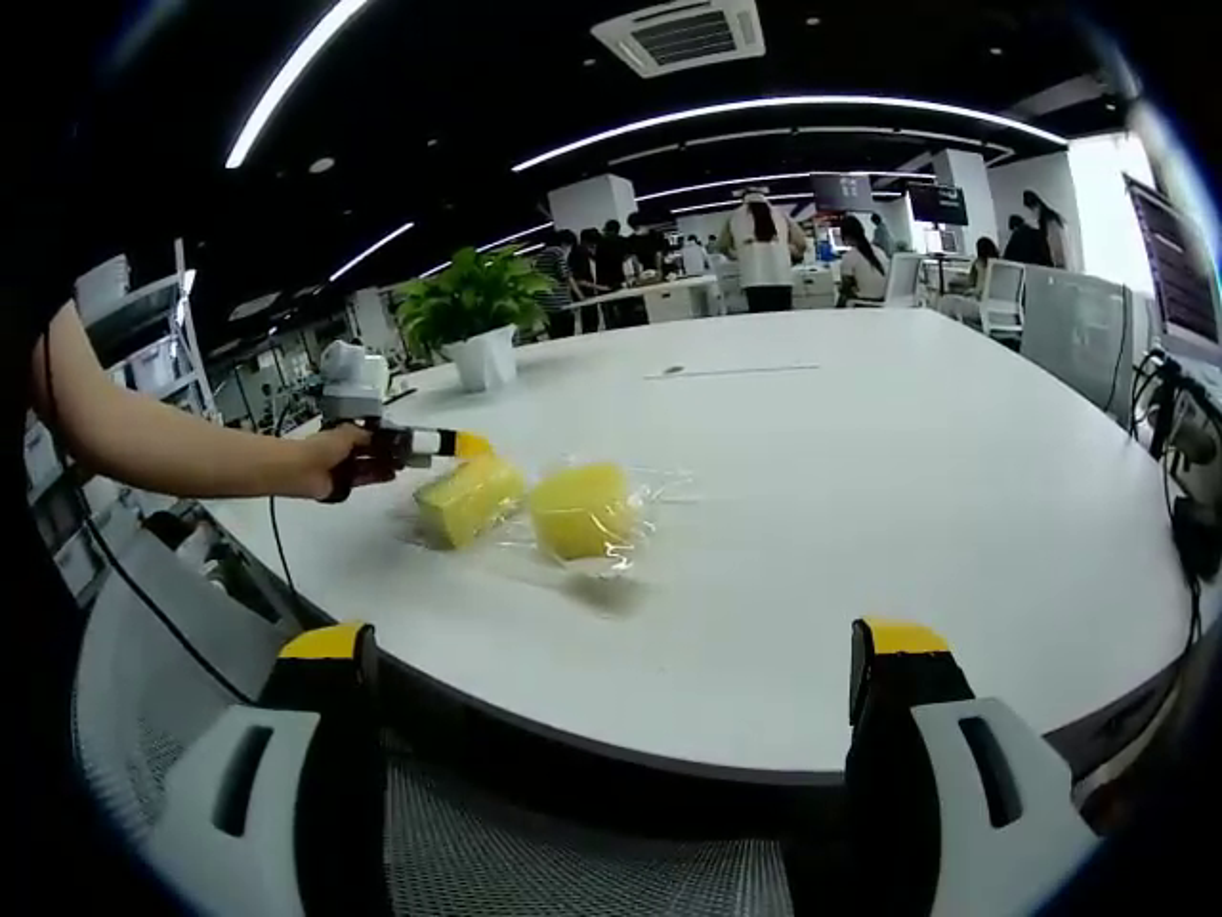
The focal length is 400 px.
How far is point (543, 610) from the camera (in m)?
0.248
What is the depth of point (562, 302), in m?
3.648
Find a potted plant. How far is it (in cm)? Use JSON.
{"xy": [461, 314], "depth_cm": 79.2}
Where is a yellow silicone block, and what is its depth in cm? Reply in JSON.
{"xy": [583, 516], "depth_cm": 27.6}
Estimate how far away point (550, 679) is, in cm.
19.6
